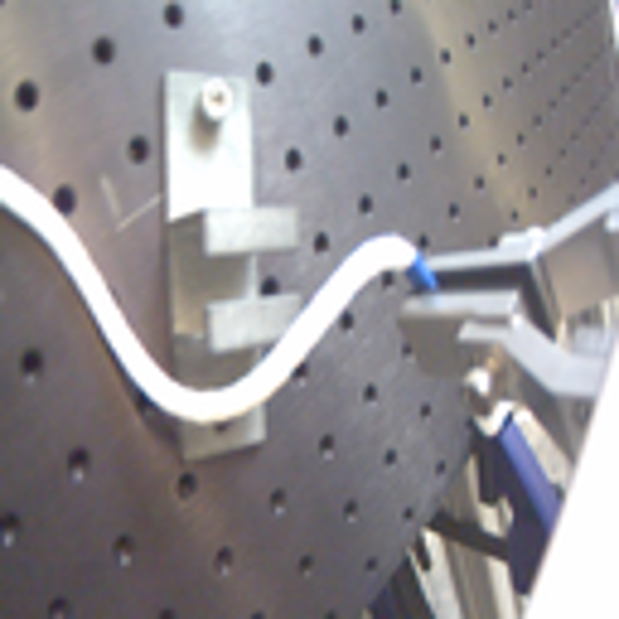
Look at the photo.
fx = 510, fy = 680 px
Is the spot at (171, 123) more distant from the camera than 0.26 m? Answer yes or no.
no
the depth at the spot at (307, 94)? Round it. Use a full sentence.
The spot at (307, 94) lies at roughly 0.18 m from the camera.
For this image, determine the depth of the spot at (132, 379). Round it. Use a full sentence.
The range from the camera to the spot at (132, 379) is 0.13 m.
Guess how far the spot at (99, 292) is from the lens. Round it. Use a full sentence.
The camera is separated from the spot at (99, 292) by 0.13 m.
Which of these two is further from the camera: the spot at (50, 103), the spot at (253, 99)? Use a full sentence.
Out of the spot at (50, 103) and the spot at (253, 99), the one further from the camera is the spot at (253, 99).
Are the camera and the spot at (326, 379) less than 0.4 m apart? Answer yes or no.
yes
